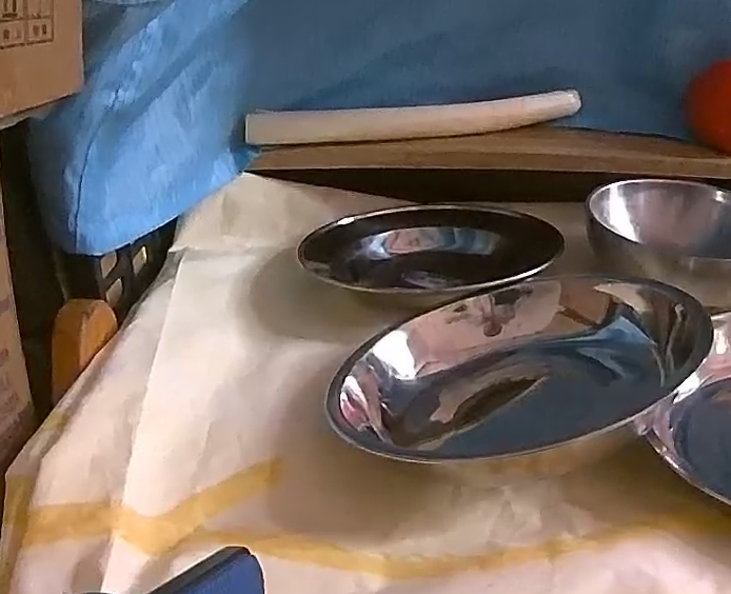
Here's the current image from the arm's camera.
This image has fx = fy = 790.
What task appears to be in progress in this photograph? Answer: The task appears to involve handling or arranging shiny metal dishes, although the exact goal is not clear.
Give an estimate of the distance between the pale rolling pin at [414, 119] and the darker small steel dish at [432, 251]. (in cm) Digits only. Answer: 8.7
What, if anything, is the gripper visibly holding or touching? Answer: Nothing that can be clearly seen
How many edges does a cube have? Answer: Twelve edges
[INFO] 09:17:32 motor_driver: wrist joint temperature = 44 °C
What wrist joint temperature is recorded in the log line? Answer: The recorded wrist joint temperature is 44 °C.
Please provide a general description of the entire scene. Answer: Several shiny metal dishes and a bowl rest on a cream-coloured covering with yellow stripes. Behind them, a pale, rod-shaped object lies on a wooden ledge in front of blue fabric. Part of a cardboard box is visible at the upper left, and part of a round red object is visible at the right edge.
